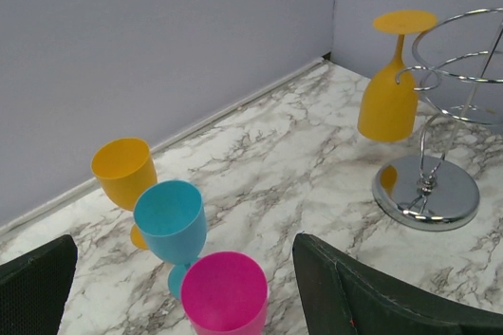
The pink plastic goblet located at x=223, y=291 sits on which side of the fingers, left or right?
Answer: Right
How far forward must the end effector still travel before its fingertips come level with the pink plastic goblet located at x=223, y=291? Roughly is fine.
Answer: 97 millimeters
